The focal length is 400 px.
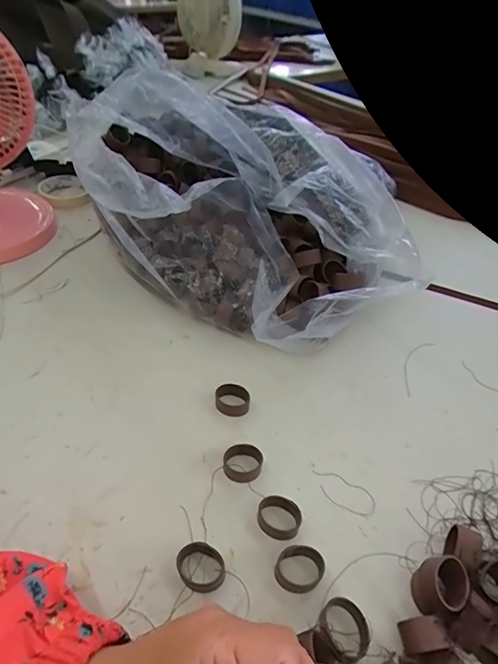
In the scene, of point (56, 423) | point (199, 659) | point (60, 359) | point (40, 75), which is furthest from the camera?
point (40, 75)

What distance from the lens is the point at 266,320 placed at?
38.2cm

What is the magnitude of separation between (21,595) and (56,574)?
27 mm

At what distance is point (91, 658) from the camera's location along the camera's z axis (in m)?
0.20

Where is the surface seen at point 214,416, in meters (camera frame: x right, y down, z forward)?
(-0.035, 0.086, 0.403)

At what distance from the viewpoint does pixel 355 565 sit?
0.31 metres

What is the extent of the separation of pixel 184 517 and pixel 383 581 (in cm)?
16.3

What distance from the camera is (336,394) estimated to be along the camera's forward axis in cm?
42.7

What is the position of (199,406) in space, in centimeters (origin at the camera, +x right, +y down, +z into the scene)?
(-5.2, 7.8, 41.3)

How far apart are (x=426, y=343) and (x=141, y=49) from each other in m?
0.98

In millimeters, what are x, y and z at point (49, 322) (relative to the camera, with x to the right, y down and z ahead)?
(-243, -11, 483)

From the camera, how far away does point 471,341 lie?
486mm

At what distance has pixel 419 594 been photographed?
0.927ft

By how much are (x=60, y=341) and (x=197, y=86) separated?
1097 millimetres

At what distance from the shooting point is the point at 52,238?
0.60 m

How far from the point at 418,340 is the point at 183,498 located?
0.33m

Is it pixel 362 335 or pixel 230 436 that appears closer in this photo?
pixel 230 436

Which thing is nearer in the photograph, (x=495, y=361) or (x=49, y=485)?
(x=49, y=485)

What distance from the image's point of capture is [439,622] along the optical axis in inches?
10.34

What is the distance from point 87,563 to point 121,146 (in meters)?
0.48

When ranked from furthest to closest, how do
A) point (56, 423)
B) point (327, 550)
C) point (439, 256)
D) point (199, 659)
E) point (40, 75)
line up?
point (40, 75)
point (439, 256)
point (56, 423)
point (327, 550)
point (199, 659)

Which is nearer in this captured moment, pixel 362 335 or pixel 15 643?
pixel 15 643

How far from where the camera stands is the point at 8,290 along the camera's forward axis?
51.0 cm
